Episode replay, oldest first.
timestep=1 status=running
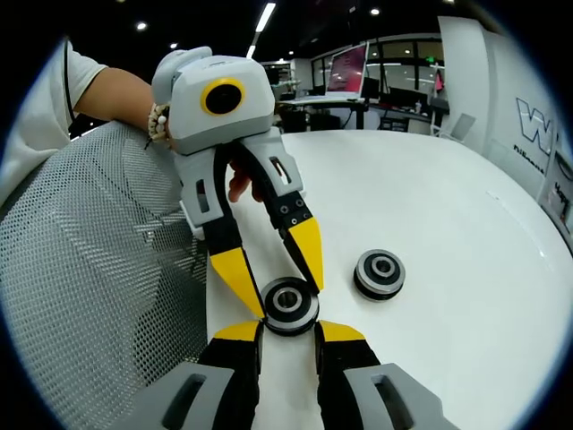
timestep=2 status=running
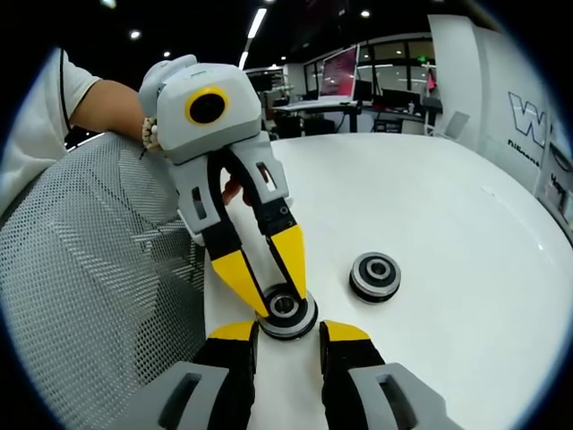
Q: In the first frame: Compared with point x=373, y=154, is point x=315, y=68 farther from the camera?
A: Yep
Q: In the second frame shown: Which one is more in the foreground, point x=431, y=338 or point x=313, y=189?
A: Point x=431, y=338
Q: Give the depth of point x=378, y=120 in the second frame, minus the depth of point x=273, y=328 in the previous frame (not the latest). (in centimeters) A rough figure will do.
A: 154 cm
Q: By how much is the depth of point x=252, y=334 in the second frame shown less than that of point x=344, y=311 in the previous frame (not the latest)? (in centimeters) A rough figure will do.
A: 4 cm
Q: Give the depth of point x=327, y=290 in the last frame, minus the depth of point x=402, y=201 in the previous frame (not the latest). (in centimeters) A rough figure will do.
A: -8 cm
